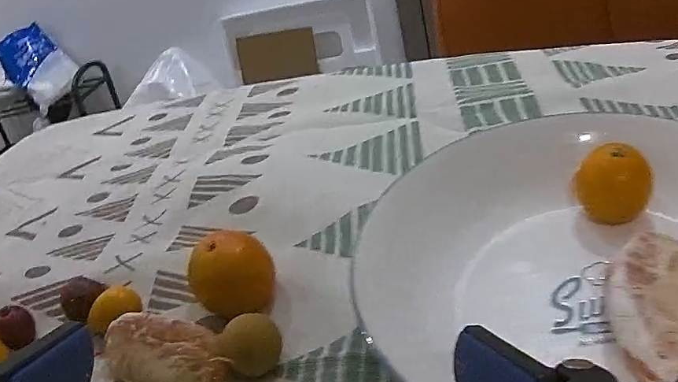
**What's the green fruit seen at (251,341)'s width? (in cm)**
About 2.6 cm, judging by the image.

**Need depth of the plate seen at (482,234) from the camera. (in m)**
I'd say 0.260 m.

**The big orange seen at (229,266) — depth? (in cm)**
It's about 26.2 cm away.

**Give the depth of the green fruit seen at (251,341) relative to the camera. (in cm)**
23.1 cm from the camera.

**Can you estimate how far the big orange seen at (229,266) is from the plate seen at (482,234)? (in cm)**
I get 11.7 cm.

